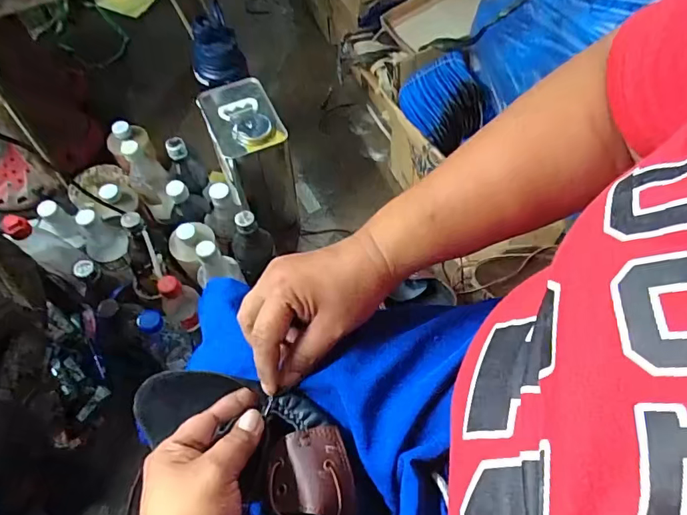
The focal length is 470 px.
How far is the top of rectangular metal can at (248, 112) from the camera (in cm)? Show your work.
Opposite edges: (227, 84), (255, 152)
Physical size: about 11.7 cm
Apparent size = sqrt((255 - 227)^2 + (152 - 84)^2) = 74 px
Depth = focal length * physical size / apparent size = 470 * 11.7 / 74 = 74.3 cm
